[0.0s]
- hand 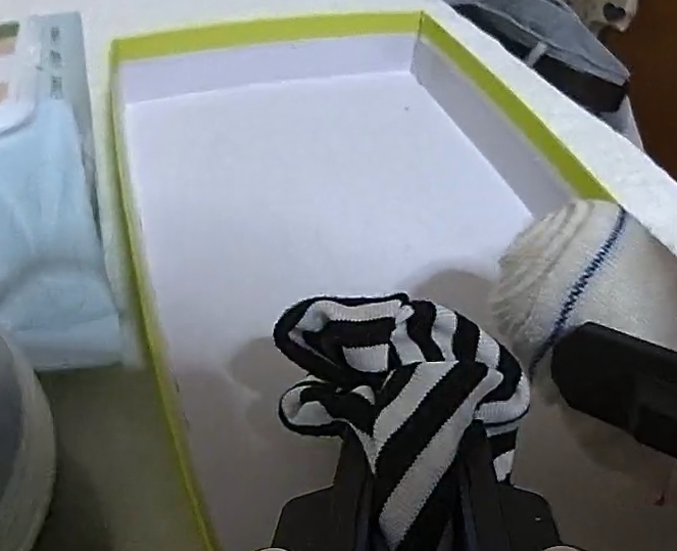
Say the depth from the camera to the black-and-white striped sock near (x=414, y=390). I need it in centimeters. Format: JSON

{"estimate_cm": 10.9}

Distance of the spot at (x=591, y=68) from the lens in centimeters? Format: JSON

{"estimate_cm": 59.9}

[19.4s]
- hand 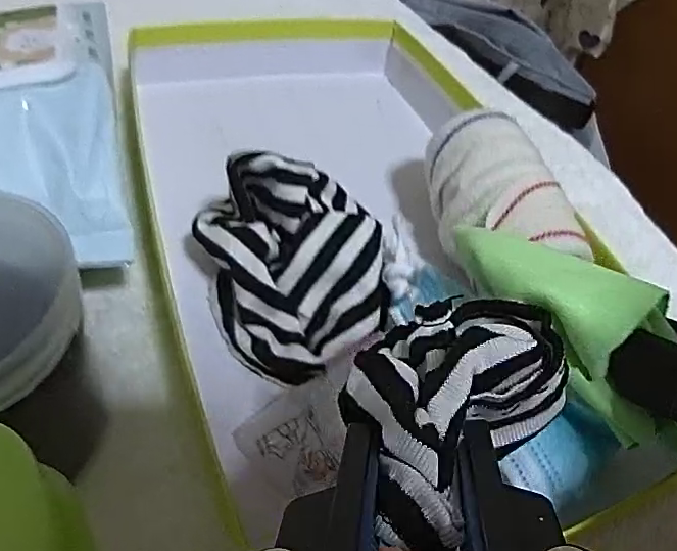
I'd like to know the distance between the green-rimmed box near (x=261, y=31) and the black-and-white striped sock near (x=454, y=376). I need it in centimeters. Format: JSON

{"estimate_cm": 25.9}

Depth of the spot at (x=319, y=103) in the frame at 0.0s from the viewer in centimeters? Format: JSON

{"estimate_cm": 27.9}

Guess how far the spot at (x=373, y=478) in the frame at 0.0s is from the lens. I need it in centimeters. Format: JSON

{"estimate_cm": 9.8}

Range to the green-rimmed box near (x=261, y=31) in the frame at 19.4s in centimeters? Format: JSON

{"estimate_cm": 31.6}

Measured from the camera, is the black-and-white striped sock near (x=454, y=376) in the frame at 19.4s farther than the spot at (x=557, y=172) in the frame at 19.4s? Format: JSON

{"estimate": false}

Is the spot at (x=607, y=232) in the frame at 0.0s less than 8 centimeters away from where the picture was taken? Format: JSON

{"estimate": false}

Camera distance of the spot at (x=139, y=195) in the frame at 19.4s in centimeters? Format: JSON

{"estimate_cm": 21.2}

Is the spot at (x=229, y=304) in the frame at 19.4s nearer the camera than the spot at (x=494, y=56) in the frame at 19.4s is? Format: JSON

{"estimate": true}

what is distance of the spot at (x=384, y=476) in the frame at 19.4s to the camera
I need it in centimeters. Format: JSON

{"estimate_cm": 10.3}

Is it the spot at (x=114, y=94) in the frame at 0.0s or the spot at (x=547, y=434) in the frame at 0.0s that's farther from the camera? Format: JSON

{"estimate": "spot at (x=114, y=94) in the frame at 0.0s"}

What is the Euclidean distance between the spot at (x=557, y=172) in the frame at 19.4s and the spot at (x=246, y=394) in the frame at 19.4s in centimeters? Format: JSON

{"estimate_cm": 20.5}

